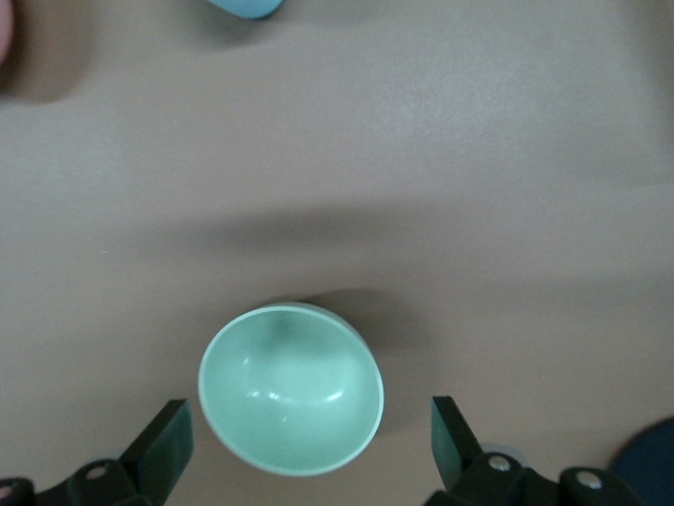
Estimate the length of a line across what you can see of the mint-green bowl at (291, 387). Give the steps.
True span ≈ 13.1 cm
Edges: (251, 311), (331, 471)
Span in pixels = √((331 - 251)² + (471 - 311)²) = 179 px
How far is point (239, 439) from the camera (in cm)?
32.5
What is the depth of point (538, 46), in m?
0.263
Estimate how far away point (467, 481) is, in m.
0.098
